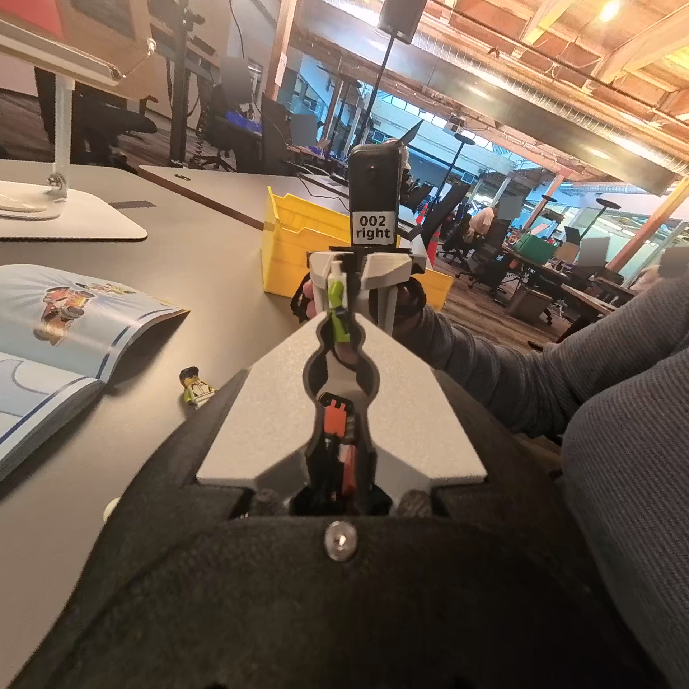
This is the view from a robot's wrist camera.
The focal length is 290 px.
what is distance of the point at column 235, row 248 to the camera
49.2 cm

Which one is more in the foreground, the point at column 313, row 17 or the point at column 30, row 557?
The point at column 30, row 557

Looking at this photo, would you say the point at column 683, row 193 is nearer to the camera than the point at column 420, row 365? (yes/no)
No

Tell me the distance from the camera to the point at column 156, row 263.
35.5 cm

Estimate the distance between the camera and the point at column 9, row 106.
299.0 cm

